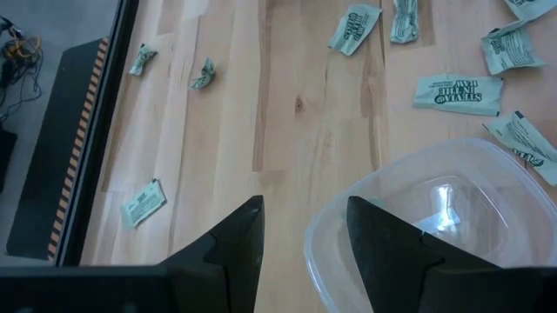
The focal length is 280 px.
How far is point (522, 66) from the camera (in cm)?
21.7
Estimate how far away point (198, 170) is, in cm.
31.1
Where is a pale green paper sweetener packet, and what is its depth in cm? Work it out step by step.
Location: (357, 24)
Edges: (341, 20), (367, 35)
Apparent size = √((367 - 341)² + (35 - 20)²) = 30 px
True size ≈ 3.1 cm
Distance = focal length × true size / apparent size = 280 × 3.1 / 30 = 28.9 cm
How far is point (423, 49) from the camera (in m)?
0.252
